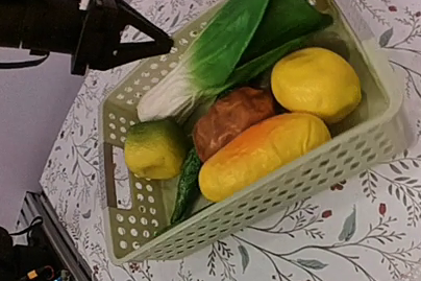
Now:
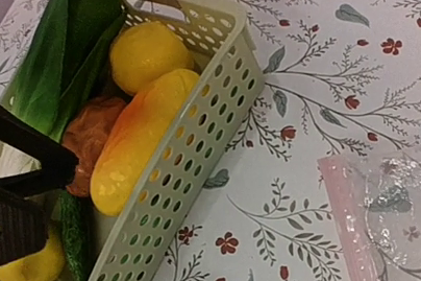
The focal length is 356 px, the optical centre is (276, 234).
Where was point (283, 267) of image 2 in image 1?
[382, 204]
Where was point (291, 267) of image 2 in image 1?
[388, 205]
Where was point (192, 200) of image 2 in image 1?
hidden
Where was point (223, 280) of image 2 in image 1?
[329, 212]
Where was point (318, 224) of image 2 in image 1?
[414, 170]
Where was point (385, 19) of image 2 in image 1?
out of view
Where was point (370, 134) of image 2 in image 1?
out of view
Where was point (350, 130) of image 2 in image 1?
out of view
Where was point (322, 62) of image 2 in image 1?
out of view
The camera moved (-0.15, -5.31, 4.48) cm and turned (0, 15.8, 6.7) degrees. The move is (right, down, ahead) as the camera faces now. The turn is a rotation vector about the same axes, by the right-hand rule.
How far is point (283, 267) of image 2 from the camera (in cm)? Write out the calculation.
In image 1: (382, 204)
Lens distortion: small
Without the rotation = (382, 204) rotated by (0, -15.8, -6.7) degrees = (277, 199)
Shift in y = 199 - 267 = -68 px
Pixels from centre = 199 - 234 = -35 px
Depth = (focal length * move down - pixels from centre * move ahead) / shift = (356 * (-5.31) - (-35) * 4.48) / (-68) = (-1890.36 - (-156.8)) / (-68) = -1733.56 / (-68) = 25.5 cm
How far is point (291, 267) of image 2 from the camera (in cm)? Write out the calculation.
In image 1: (388, 205)
Lens distortion: too large to triangulate
Depth ≈ 24.9 cm
